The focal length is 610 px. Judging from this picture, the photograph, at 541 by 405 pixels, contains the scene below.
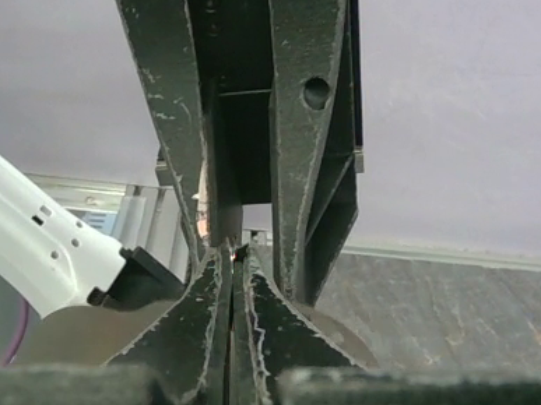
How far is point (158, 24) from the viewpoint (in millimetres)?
168

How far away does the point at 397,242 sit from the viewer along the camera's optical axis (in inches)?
31.65

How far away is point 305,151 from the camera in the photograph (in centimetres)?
17.0

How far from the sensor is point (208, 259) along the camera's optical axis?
132 mm

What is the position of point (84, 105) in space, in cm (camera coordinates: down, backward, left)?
(-11.2, -68.2, 21.4)

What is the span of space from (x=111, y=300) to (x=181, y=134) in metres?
0.257

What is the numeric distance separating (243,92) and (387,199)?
0.588 metres

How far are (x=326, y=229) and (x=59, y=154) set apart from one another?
1.917 feet

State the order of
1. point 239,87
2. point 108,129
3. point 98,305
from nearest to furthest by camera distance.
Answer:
point 239,87
point 98,305
point 108,129

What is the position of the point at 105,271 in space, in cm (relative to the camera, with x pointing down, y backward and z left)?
(4.8, -41.4, 11.5)

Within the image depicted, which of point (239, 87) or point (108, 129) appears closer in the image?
point (239, 87)

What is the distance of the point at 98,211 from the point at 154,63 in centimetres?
55.6

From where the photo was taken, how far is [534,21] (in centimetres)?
63.2

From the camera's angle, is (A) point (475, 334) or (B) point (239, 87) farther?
(A) point (475, 334)

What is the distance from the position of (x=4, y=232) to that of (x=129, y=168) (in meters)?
0.355

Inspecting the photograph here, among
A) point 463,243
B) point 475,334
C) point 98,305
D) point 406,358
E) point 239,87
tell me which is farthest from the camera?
point 463,243

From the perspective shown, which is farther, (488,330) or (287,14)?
(488,330)

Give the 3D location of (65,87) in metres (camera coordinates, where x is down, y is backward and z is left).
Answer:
(-0.130, -0.667, 0.232)

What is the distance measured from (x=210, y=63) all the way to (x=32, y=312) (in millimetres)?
458

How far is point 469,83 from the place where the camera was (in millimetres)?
672

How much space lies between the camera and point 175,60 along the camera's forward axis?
0.561 ft

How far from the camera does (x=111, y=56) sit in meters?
0.646

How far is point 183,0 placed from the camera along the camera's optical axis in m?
0.165
